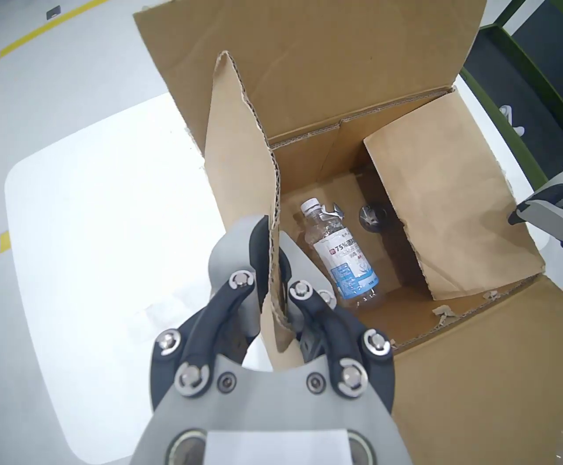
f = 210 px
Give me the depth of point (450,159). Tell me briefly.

Looking through the camera, point (450,159) is about 234 millimetres away.

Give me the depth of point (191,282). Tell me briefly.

Looking through the camera, point (191,282) is about 351 millimetres away.

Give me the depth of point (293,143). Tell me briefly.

Looking through the camera, point (293,143) is about 233 millimetres away.

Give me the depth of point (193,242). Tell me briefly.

Looking through the camera, point (193,242) is about 362 millimetres away.

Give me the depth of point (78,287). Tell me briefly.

Looking through the camera, point (78,287) is about 347 millimetres away.

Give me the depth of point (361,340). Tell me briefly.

Looking through the camera, point (361,340) is about 72 millimetres away.

